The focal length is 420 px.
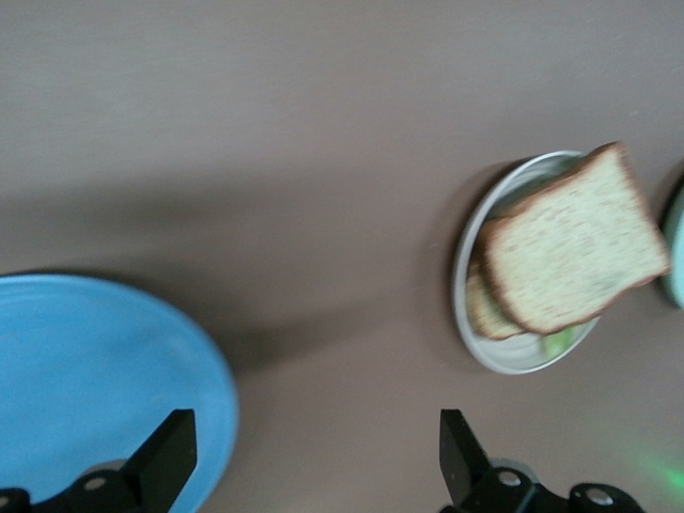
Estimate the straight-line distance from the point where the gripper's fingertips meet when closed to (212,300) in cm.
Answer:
13.5

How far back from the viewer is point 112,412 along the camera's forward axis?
0.841 ft

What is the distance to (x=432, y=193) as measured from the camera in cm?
32.2

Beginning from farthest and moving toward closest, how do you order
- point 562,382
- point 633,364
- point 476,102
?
point 633,364 > point 562,382 > point 476,102

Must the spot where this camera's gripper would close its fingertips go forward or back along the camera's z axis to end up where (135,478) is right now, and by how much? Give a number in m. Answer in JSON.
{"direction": "back", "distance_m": 0.052}

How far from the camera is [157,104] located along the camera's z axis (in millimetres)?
230

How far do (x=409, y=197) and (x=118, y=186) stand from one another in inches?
7.69

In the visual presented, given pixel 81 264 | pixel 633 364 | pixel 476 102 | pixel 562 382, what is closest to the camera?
pixel 81 264

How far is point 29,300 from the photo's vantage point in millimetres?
219

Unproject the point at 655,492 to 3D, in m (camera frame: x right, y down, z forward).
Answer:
(0.469, 0.349, 0.623)

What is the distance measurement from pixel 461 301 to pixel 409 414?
114mm

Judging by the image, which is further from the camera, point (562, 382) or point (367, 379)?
point (562, 382)

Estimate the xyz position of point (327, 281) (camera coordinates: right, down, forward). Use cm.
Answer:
(-1.3, 1.5, 30.2)

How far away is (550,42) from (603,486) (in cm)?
34.9

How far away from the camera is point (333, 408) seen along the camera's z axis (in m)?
0.333

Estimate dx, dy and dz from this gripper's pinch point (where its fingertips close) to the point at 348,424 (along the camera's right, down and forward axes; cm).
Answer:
(1.3, 7.4, 17.9)

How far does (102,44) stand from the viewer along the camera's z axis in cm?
21.3

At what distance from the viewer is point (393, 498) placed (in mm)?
387

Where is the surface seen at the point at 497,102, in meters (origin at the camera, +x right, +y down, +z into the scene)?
(0.121, -0.126, 0.327)

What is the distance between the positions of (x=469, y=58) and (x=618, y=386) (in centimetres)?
44.1

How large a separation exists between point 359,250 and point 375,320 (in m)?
0.060

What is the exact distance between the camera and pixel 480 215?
330mm

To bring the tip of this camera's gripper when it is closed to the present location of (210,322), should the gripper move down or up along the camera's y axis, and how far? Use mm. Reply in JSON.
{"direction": "up", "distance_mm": 22}

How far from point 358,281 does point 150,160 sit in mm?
162

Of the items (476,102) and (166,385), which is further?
(476,102)

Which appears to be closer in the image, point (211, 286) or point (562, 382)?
point (211, 286)

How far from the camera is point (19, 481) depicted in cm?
24.3
